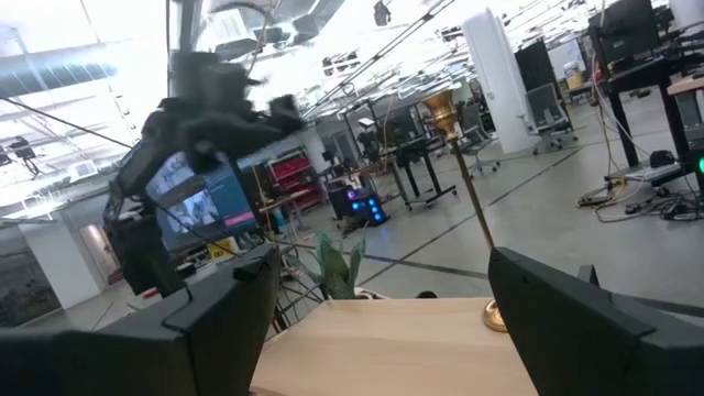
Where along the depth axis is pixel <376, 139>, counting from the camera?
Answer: Close to 508.6 centimeters.
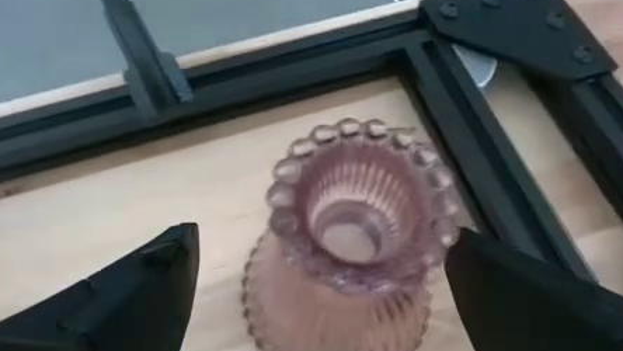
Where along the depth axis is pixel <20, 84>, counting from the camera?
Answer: Close to 122.0 centimeters.
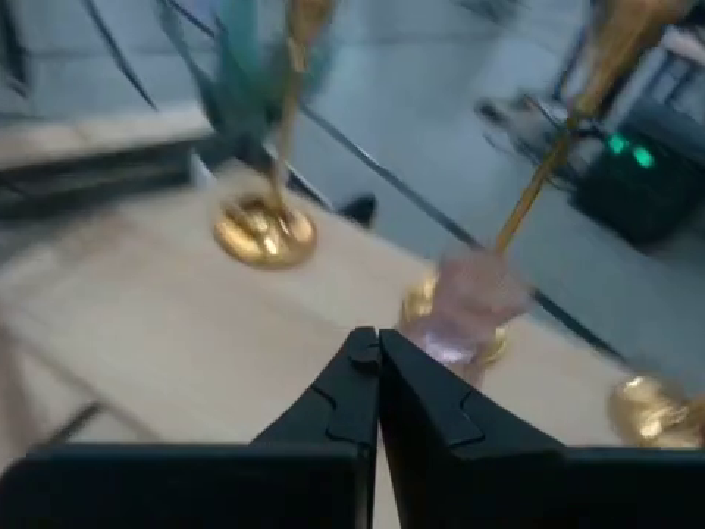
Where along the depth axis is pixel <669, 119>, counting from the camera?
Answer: Close to 240.5 centimeters.
